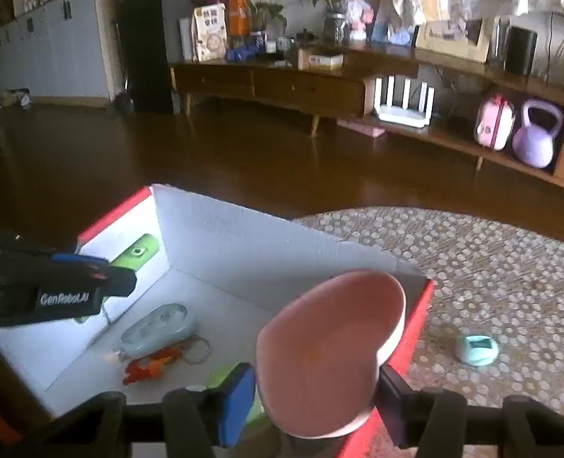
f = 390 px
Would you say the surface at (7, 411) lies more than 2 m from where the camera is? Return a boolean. false
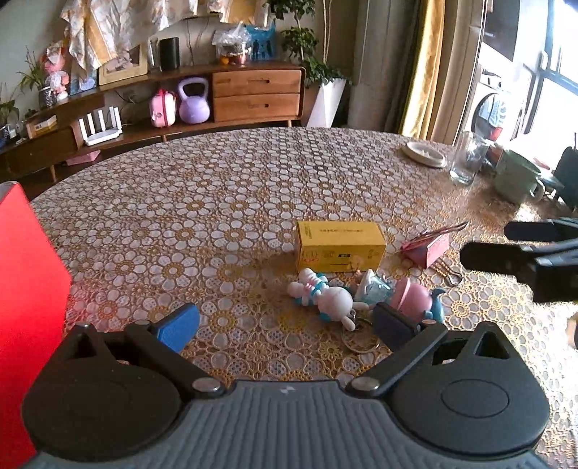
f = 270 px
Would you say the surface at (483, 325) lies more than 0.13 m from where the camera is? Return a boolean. false
